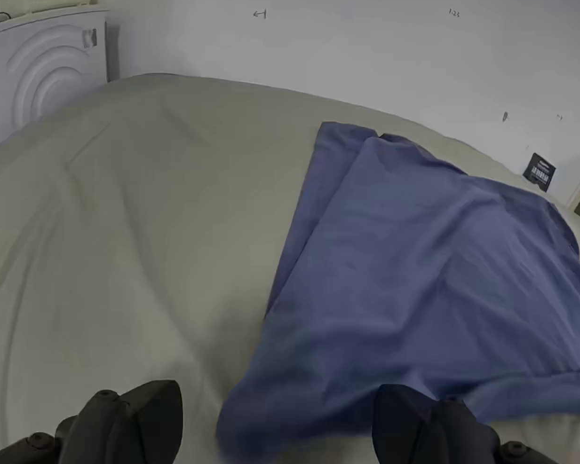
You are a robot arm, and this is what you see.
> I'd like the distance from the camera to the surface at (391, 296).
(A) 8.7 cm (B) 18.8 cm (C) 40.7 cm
B
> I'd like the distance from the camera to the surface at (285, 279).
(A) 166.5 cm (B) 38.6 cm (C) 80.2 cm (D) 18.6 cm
D
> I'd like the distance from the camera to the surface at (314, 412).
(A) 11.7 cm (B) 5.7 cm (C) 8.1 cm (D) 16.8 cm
A
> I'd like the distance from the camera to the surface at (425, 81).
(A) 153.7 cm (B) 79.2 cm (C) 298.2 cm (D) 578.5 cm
B
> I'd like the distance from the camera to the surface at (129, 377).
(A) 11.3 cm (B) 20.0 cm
A
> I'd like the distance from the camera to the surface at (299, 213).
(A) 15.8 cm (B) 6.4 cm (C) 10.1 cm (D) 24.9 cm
D
